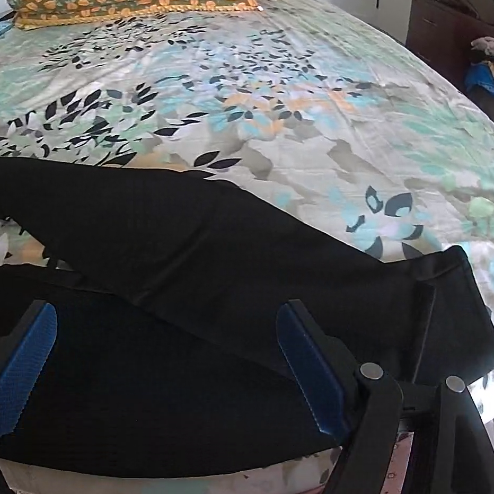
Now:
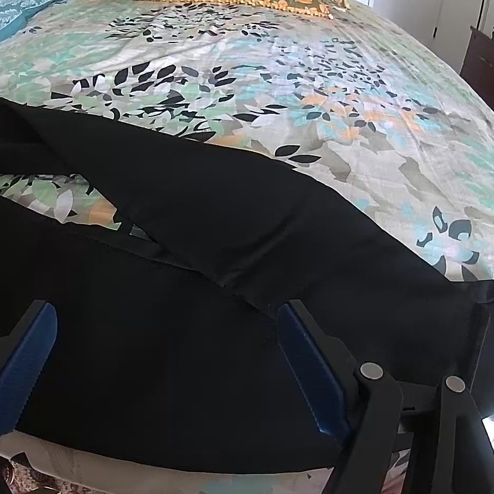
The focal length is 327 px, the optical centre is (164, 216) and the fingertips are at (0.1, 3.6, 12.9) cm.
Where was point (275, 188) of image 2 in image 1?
[186, 201]
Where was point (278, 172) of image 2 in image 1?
[187, 185]
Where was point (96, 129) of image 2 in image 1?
[22, 171]
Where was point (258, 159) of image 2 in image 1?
[167, 175]
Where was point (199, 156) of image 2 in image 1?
[111, 182]
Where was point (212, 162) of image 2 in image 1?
[124, 186]
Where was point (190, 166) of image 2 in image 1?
[104, 193]
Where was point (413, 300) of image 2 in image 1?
[341, 291]
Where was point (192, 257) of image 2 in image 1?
[109, 281]
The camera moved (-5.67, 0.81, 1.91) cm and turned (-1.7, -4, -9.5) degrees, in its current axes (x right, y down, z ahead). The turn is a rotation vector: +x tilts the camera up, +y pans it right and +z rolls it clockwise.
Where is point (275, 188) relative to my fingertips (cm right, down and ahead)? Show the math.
Same point in image 1: (186, 201)
Lens distortion: too large to triangulate
Depth by eye ≈ 28.7 cm
Right of the camera ≈ 10.3 cm
Down from the camera ≈ -2.5 cm
Offset = (right, down, depth) − fingertips = (10.3, -2.5, 28.7) − (0.1, 3.6, 12.9) = (10.2, -6.1, 15.8) cm
Is that point where the fingertips would close? no
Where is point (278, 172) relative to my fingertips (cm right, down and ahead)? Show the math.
Same point in image 1: (187, 185)
Lens distortion: too large to triangulate
Depth by eye ≈ 30.1 cm
Right of the camera ≈ 11.0 cm
Down from the camera ≈ -4.3 cm
Offset = (right, down, depth) − fingertips = (11.0, -4.3, 30.1) − (0.1, 3.6, 12.9) = (10.9, -7.9, 17.2) cm
Is that point where the fingertips would close? no
